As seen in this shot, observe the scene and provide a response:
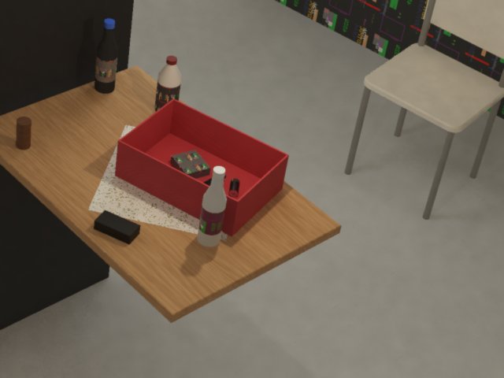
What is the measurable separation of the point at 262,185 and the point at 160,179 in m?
0.271

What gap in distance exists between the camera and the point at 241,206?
10.583 feet

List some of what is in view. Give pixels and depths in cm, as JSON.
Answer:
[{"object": "bottle", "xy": [168, 83], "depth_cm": 353.9}, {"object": "cylinder", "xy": [23, 133], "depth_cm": 338.6}]

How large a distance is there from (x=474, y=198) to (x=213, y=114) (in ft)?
3.744

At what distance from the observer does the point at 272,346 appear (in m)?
4.285

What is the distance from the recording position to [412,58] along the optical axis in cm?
497.5

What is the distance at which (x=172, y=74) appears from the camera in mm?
3532

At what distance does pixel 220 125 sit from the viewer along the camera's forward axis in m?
3.446

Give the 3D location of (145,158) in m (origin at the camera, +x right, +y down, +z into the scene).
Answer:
(-0.281, -0.080, 3.293)

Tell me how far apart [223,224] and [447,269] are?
1690mm

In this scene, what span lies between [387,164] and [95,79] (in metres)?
1.838

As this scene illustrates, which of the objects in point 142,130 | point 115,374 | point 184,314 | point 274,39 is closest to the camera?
point 184,314

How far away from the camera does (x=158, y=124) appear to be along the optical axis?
3476 mm

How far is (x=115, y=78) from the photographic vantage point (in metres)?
3.672

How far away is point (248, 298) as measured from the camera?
4.451 meters

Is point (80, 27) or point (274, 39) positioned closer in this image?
point (80, 27)

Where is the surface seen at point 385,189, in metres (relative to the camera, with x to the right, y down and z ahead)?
(0.539, 0.002, 5.050)

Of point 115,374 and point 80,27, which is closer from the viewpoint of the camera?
point 80,27
